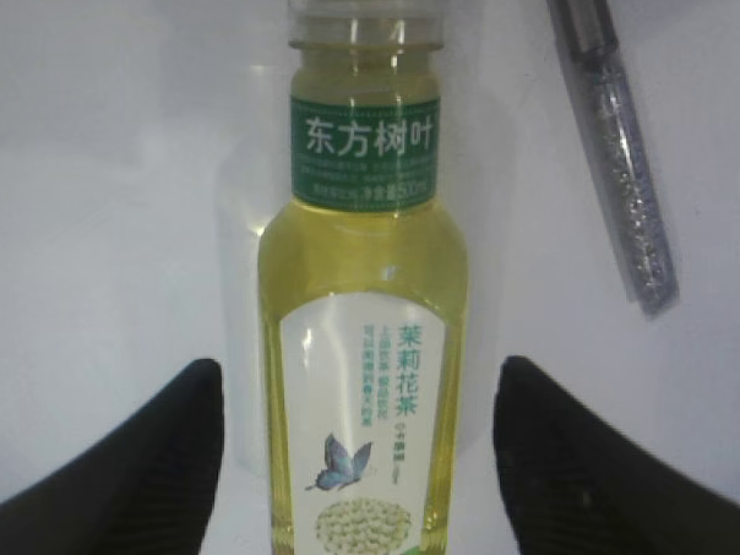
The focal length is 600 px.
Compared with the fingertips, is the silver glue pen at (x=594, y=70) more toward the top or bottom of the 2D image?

top

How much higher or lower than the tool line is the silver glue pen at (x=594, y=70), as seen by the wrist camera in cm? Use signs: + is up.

+5.5

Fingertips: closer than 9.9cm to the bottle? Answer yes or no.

yes

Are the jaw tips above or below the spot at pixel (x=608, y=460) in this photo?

above

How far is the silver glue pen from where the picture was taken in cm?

18.3

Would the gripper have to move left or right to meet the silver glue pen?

right

